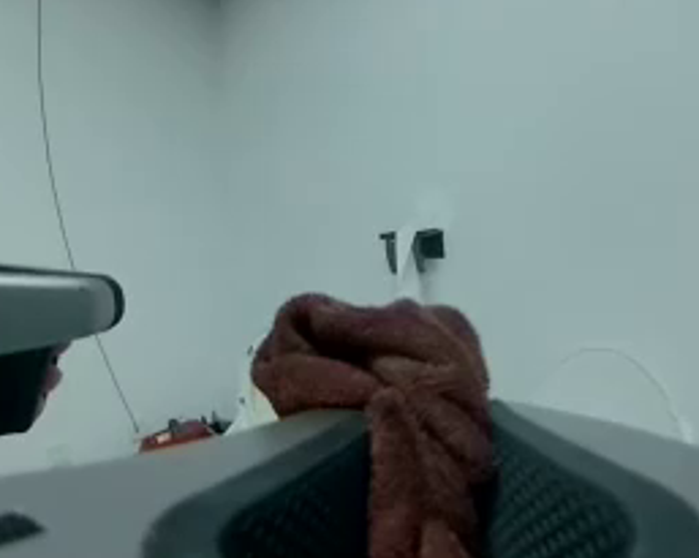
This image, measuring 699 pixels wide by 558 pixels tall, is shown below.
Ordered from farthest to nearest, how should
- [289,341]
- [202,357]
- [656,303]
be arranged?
1. [202,357]
2. [656,303]
3. [289,341]

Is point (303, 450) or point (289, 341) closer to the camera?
point (303, 450)

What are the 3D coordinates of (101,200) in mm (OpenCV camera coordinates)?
(-1032, -290, 1611)

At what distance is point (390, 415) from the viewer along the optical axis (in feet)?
0.335

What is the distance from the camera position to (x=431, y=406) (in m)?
0.096

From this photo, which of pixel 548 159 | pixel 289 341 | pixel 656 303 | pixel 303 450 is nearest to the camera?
pixel 303 450

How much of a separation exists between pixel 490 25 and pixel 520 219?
1.955 ft

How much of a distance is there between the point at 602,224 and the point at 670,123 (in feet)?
1.040

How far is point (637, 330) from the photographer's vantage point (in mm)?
926

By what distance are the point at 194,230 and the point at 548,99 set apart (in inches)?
63.29

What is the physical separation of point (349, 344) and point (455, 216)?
1.171 meters

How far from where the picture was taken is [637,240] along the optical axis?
88.4 cm

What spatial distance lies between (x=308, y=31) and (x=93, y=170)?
1.054m

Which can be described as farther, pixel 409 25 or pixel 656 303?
pixel 409 25

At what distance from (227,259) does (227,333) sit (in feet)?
1.163

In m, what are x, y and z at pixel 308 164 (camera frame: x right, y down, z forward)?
(-0.170, -0.449, 1.608)

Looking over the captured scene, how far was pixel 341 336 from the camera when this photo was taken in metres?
0.116

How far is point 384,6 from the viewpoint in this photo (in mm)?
1252

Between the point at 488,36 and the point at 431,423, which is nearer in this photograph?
the point at 431,423

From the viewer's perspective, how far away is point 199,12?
5.994 feet

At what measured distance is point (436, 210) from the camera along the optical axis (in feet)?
4.138

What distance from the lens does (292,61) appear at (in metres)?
1.591

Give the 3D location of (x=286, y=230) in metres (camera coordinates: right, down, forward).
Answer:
(-0.267, -0.202, 1.751)
